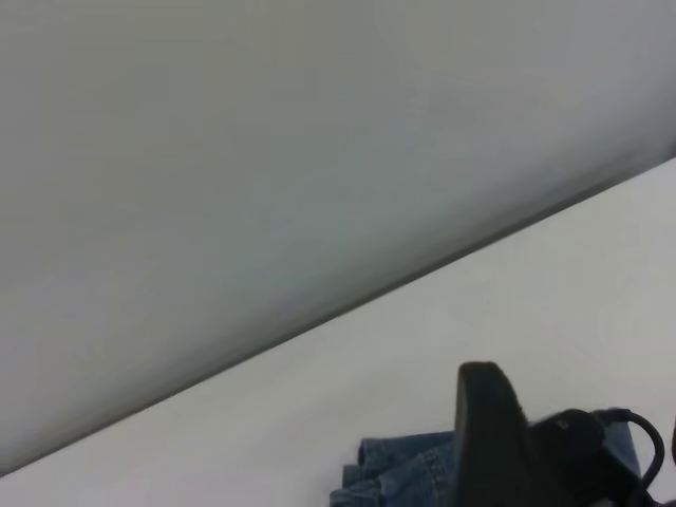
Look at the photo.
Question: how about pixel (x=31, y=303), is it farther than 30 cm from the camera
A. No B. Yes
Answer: B

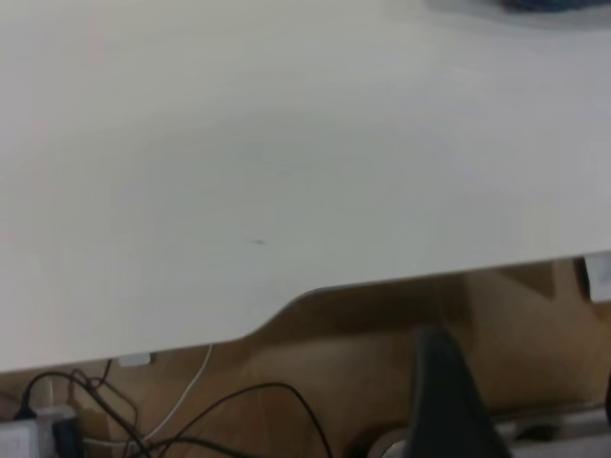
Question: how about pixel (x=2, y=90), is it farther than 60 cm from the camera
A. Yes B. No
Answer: B

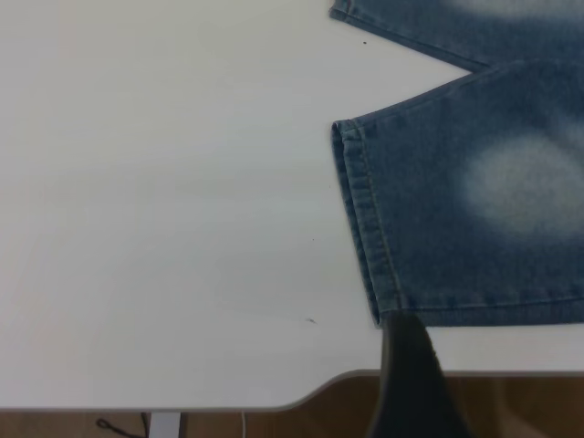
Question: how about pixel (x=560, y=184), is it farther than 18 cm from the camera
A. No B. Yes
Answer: B

